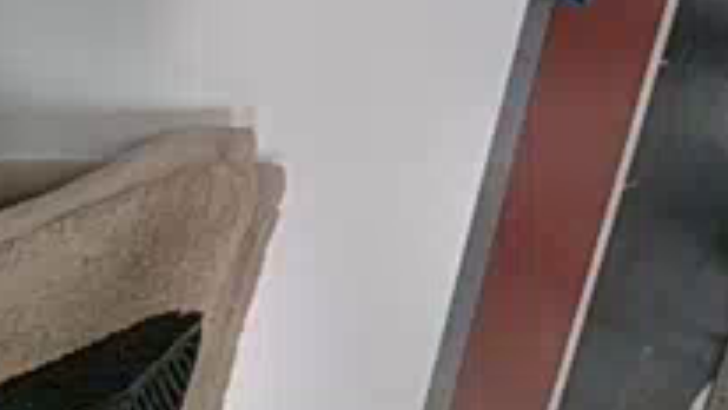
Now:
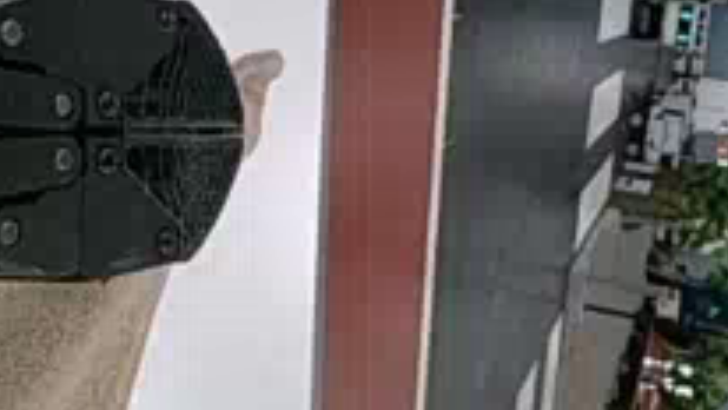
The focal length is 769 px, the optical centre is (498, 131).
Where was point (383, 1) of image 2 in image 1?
[593, 36]
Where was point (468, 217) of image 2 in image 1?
[633, 262]
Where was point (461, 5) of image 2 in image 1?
[670, 50]
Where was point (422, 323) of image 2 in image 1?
[564, 356]
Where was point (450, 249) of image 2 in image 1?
[608, 289]
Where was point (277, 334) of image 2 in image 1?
[398, 367]
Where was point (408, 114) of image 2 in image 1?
[594, 149]
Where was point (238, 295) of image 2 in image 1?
[369, 326]
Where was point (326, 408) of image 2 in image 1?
out of view
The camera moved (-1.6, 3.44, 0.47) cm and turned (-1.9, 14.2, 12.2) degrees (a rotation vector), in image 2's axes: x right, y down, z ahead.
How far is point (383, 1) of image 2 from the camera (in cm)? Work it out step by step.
Same point in image 1: (593, 36)
Lens distortion: small
Corrected for the turn = (593, 36) rotated by (1.9, -14.2, -12.2) degrees = (378, 12)
Disparity in y = 12 - 1 = 11 px
Pixels from centre = 12 - 131 = -119 px
Depth = (focal length × move down - pixels from centre × move ahead) / disparity = (769 × 3.44 - (-119) × 0.47) / 11 = (2645.36 - (-55.93)) / 11 = 2701.29 / 11 = 245.6 cm
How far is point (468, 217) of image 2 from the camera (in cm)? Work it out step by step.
Same point in image 1: (633, 262)
Lens distortion: small
Corrected for the turn = (633, 262) rotated by (1.9, -14.2, -12.2) degrees = (464, 223)
Disparity in y = 223 - 217 = 6 px, too small to triangulate
Depth by eye ≈ 366.5 cm
